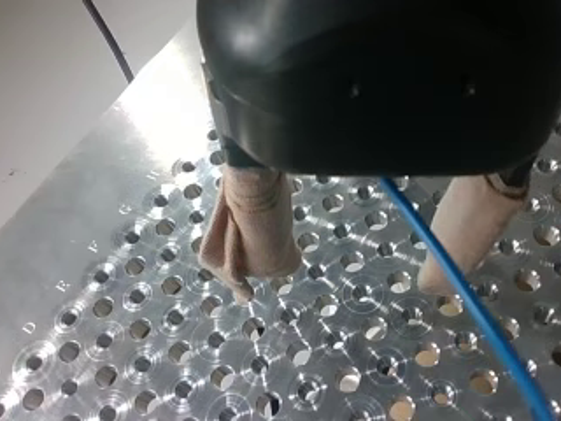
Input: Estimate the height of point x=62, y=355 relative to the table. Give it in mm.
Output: 0 mm
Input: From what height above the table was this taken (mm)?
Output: 184 mm
